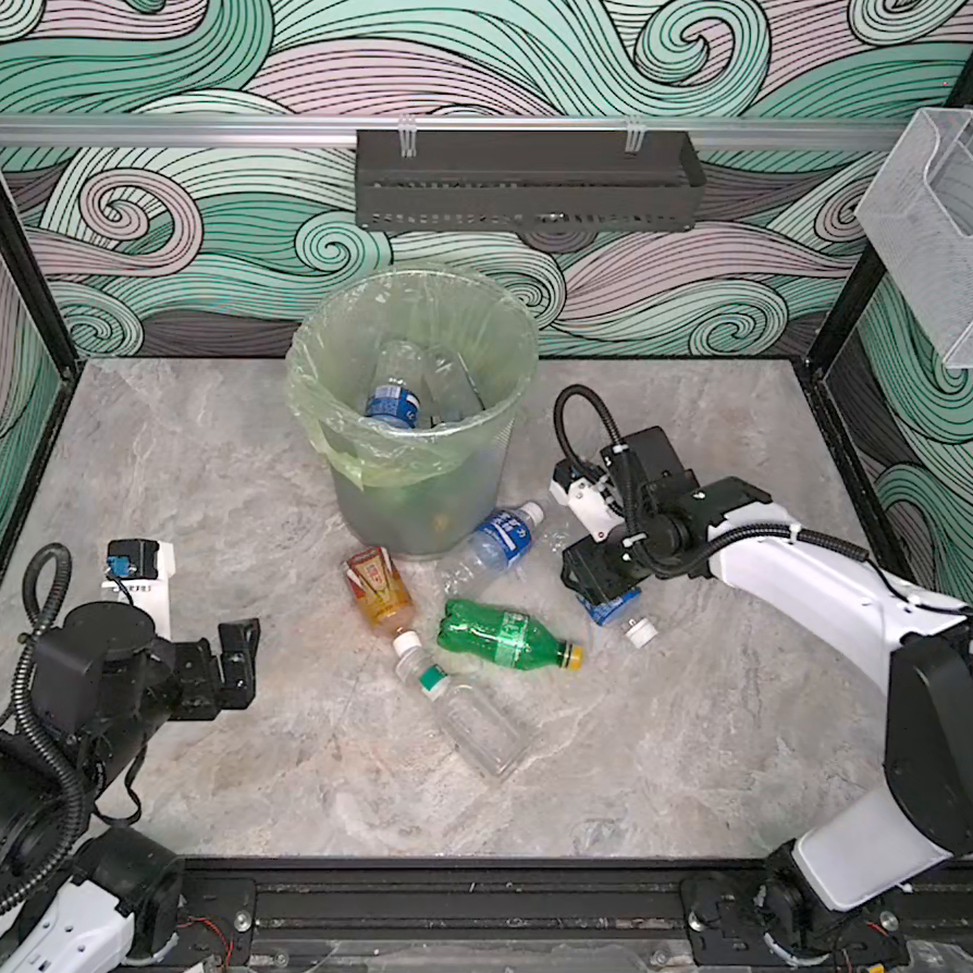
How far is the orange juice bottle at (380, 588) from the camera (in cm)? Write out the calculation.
Endpoints: (359, 550), (402, 626)
Real size: about 10.2 cm
Size in pixels = sqrt((402 - 359)^2 + (626 - 550)^2) = 87 px
Focal length: about 790 px
Depth = focal length * real size / size in pixels = 790 * 10.2 / 87 = 92.6 cm
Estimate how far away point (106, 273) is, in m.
1.163
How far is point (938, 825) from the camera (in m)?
0.468
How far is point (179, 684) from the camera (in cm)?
60.3
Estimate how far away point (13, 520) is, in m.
1.109
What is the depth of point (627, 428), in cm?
116.1
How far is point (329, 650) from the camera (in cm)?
93.5
